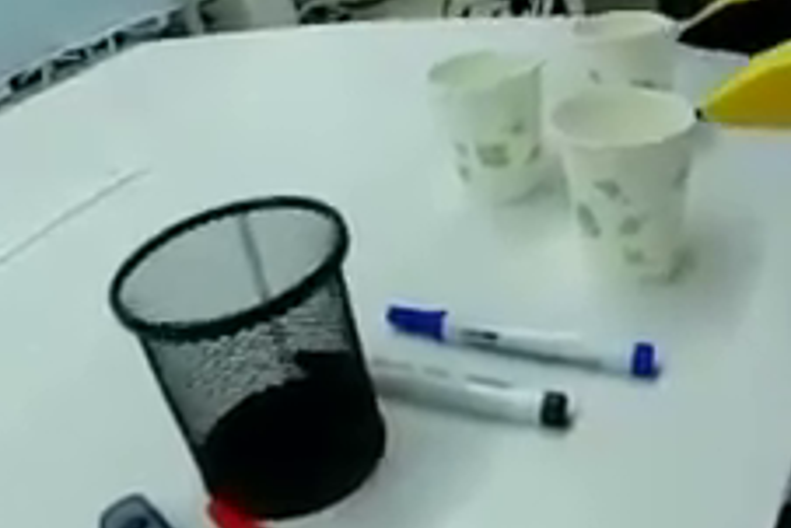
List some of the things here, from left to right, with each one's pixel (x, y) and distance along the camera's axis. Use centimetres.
1. black mesh pen holder: [243, 319]; 22.7 cm
2. blue marker: [425, 323]; 34.7 cm
3. paper cup: [488, 106]; 40.4 cm
4. paper cup: [621, 47]; 41.9 cm
5. paper cup: [628, 155]; 29.5 cm

